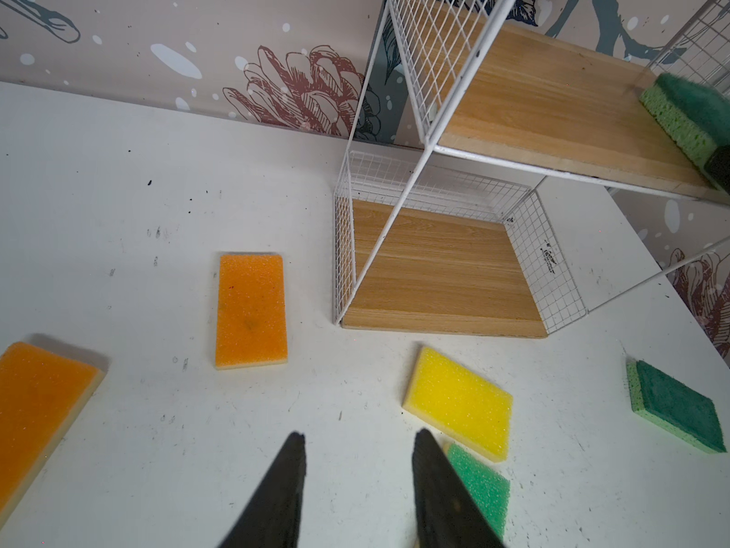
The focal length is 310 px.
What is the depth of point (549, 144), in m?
0.190
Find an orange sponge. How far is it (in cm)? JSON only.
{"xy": [11, 400], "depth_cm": 23.6}
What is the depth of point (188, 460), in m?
0.263
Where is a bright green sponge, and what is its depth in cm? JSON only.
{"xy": [690, 109], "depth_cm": 23.0}
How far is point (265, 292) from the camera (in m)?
0.337
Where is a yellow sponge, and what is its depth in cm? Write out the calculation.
Pixel: (452, 398)
Endpoints: (413, 376), (508, 431)
Size in pixels = √((508 - 413)² + (431 - 376)²) = 110 px
True size ≈ 11.7 cm
Depth = focal length · true size / size in pixels = 310 · 11.7 / 110 = 33.0 cm
